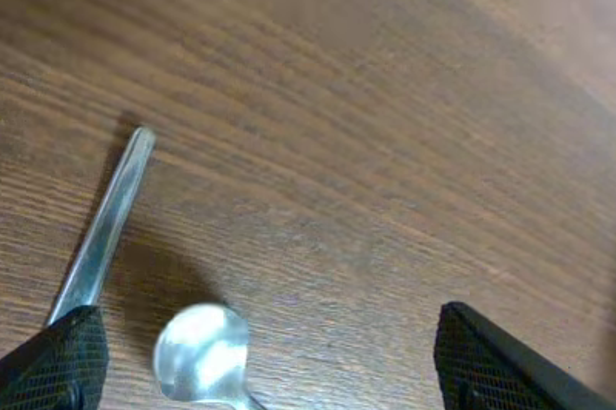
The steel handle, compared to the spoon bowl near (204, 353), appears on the left side in the image.
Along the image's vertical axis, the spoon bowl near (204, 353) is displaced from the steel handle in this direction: down.
